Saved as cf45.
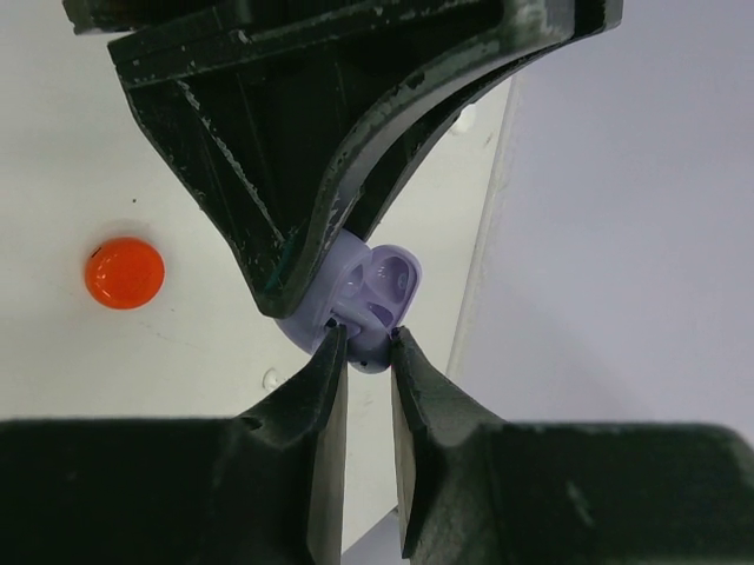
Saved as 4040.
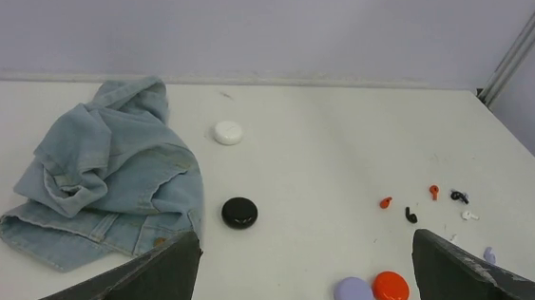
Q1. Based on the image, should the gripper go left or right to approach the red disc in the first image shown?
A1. left

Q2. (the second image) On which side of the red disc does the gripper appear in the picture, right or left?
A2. left

